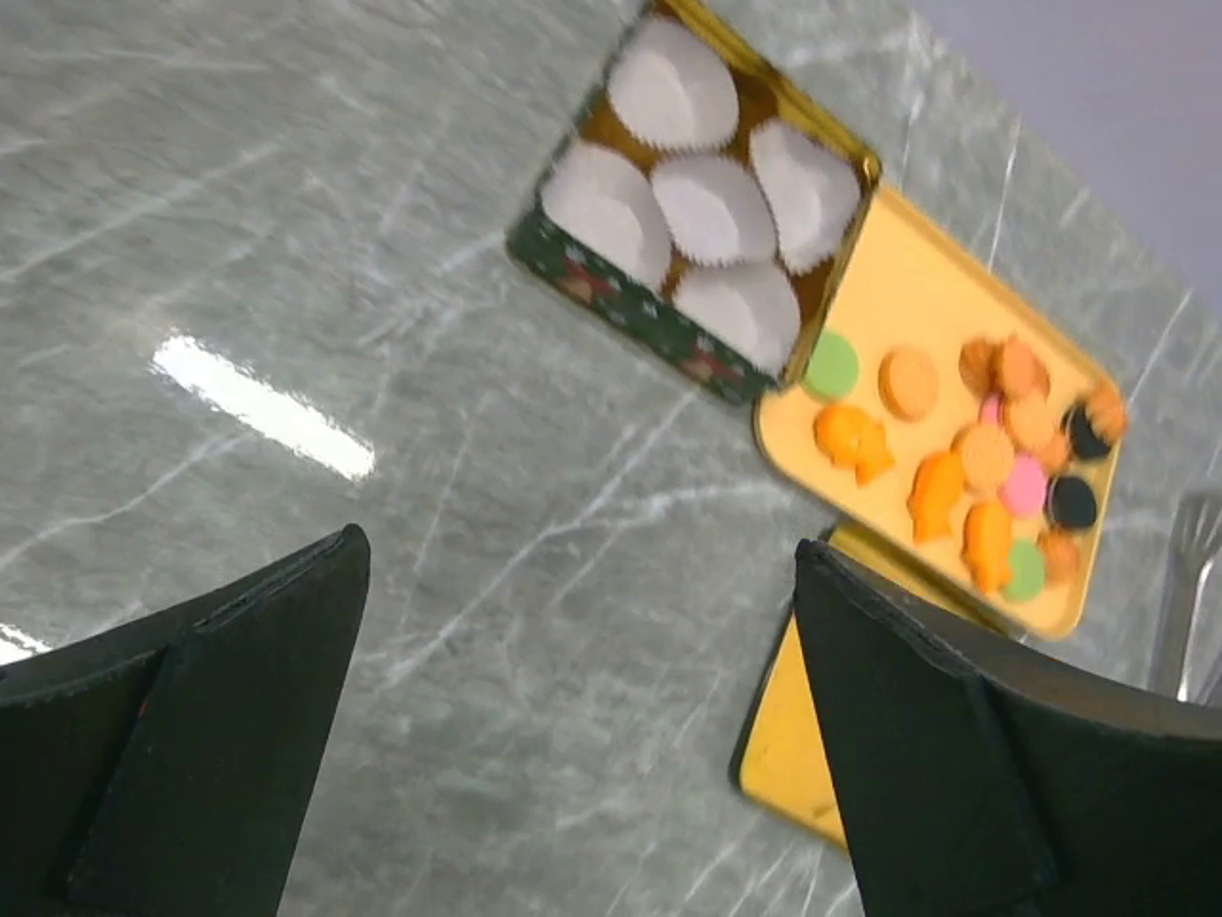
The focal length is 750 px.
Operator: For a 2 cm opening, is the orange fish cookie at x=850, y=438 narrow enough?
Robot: no
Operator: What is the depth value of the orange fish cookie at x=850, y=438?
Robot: 46.1 cm
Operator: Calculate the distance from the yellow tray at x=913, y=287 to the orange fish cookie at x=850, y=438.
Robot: 13.6 cm
